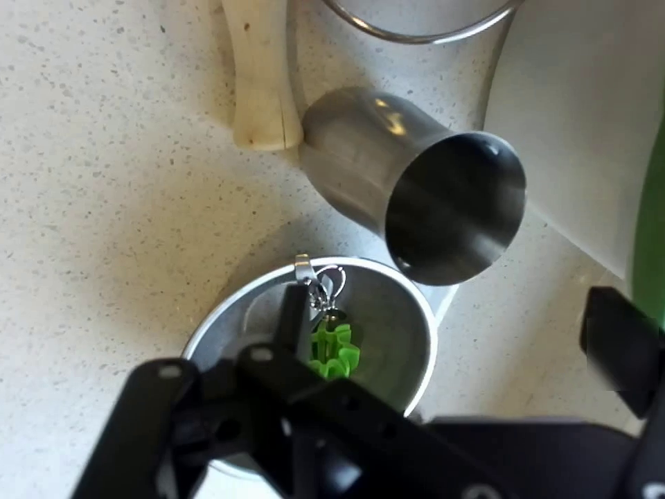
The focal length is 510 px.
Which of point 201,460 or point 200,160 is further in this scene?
point 200,160

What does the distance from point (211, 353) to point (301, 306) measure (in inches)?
8.98

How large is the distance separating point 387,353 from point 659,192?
0.246 m

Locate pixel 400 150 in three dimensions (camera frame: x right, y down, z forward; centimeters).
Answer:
(3.5, -5.1, 25.9)

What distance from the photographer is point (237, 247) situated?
1.275ft

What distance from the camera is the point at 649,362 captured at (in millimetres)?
123

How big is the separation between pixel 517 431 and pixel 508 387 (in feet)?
1.727

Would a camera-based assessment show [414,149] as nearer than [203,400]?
No

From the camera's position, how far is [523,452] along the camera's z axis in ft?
0.285

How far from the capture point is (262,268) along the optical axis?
40.3 cm

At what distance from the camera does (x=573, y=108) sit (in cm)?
30.2

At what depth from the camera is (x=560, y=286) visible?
1.738 ft

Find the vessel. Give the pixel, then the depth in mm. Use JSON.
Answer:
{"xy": [354, 149], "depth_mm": 292}

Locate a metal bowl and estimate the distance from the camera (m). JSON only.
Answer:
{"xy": [388, 333], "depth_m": 0.416}

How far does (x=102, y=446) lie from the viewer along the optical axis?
0.290 ft

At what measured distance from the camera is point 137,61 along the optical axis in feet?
1.037

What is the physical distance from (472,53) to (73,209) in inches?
12.00

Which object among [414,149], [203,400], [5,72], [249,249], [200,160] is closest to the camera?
[203,400]

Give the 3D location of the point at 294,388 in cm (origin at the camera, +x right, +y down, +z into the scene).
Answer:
(-0.7, 2.7, 10.1)
